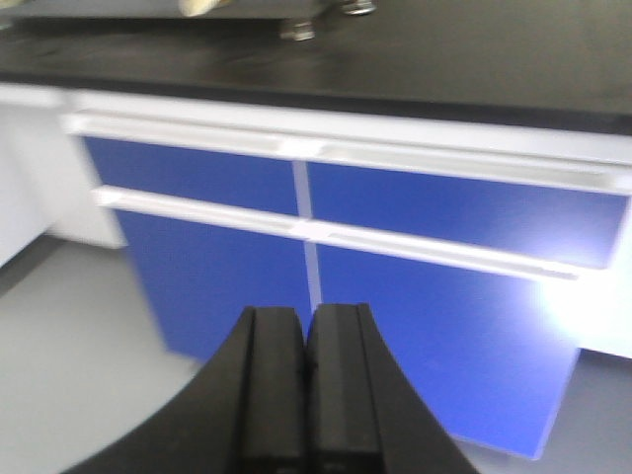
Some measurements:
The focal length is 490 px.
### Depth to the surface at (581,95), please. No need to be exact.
approximately 20 inches

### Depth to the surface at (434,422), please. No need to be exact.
approximately 3 inches

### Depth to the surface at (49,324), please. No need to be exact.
approximately 52 inches

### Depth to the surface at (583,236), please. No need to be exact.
approximately 22 inches

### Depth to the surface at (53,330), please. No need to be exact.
approximately 52 inches

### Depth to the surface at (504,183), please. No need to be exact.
approximately 22 inches

